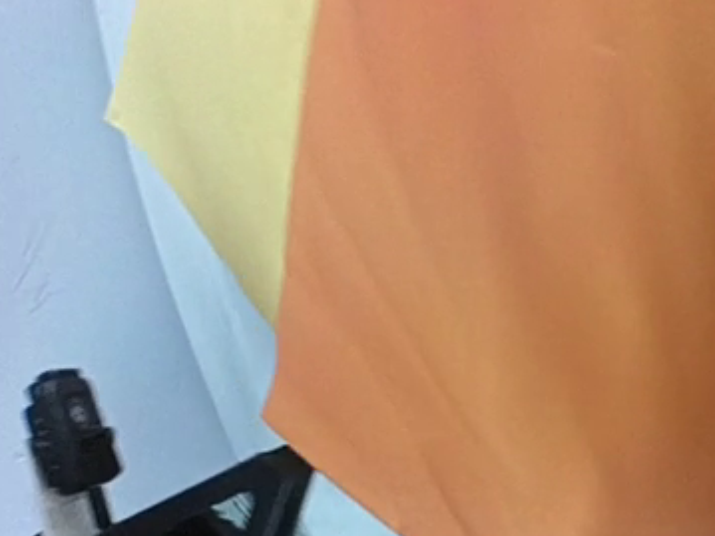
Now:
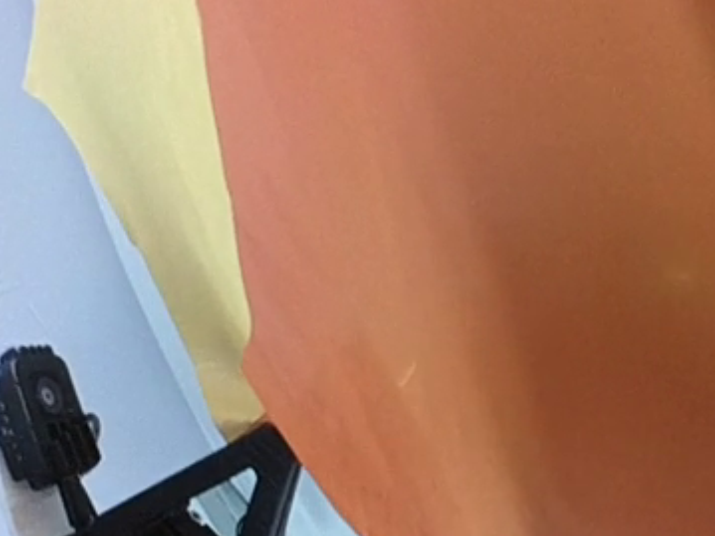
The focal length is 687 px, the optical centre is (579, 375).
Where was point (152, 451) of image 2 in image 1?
[178, 454]
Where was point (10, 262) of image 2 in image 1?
[60, 266]
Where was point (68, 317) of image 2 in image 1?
[110, 322]
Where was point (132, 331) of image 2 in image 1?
[168, 341]
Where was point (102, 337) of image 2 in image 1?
[140, 344]
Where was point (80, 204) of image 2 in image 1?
[129, 218]
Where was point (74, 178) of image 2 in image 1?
[125, 193]
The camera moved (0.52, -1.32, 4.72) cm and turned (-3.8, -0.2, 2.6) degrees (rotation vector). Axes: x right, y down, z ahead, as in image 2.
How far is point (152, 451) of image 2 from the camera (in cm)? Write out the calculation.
Same point in image 1: (178, 454)
Lens distortion: too large to triangulate
Estimated depth ≈ 50.8 cm
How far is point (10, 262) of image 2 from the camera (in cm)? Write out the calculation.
Same point in image 1: (60, 266)
Lens distortion: too large to triangulate
Estimated depth ≈ 38.8 cm
